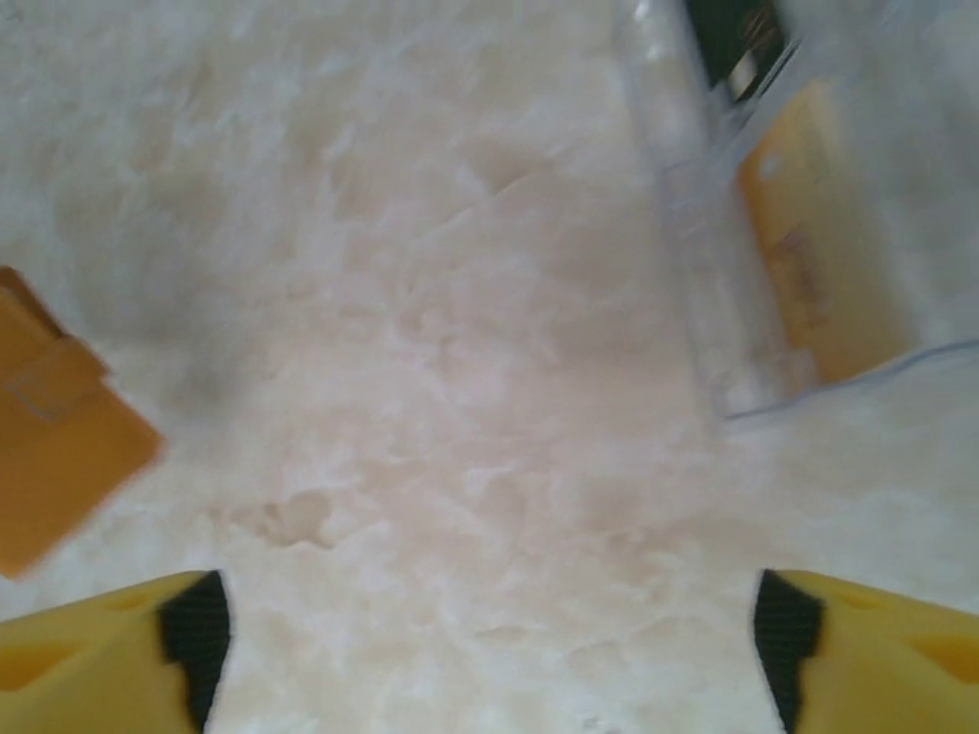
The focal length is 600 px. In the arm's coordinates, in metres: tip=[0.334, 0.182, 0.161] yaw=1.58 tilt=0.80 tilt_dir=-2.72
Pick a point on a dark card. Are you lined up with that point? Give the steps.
Dark card: at (742, 38)
Spot straight below the gripper: (643, 562)
Error right in the picture ≈ 0.056 m
Error up in the picture ≈ 0.171 m
Picture right, in the arm's axes = (cos(yaw), sin(yaw)) = (cos(1.58), sin(1.58)) = (-0.009, 1.000)
Picture up, in the arm's axes = (-sin(yaw), cos(yaw)) = (-1.000, -0.009)
Move = error right · picture right + error up · picture up = 0.056 · (-0.009, 1.000) + 0.171 · (-1.000, -0.009) = (-0.172, 0.054) m
Target = tip + move = (0.334, 0.182) + (-0.172, 0.054) = (0.162, 0.236) m
Length of the move = √((-0.172)² + 0.054²) = 0.180 m
Lined up (within 0.02 m)? 0.180 ≥ 0.02, so no
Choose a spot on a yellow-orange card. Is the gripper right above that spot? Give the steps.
Yellow-orange card: at (819, 245)
Spot straight below the gripper: (643, 562)
Error right in the picture ≈ 0.067 m
Error up in the picture ≈ 0.091 m
Picture right, in the arm's axes = (cos(yaw), sin(yaw)) = (cos(1.58), sin(1.58)) = (-0.009, 1.000)
Picture up, in the arm's axes = (-sin(yaw), cos(yaw)) = (-1.000, -0.009)
Move = error right · picture right + error up · picture up = 0.067 · (-0.009, 1.000) + 0.091 · (-1.000, -0.009) = (-0.092, 0.066) m
Target = tip + move = (0.334, 0.182) + (-0.092, 0.066) = (0.242, 0.248) m
Length of the move = √((-0.092)² + 0.066²) = 0.113 m
Lined up (within 0.02 m)? 0.113 ≥ 0.02, so no
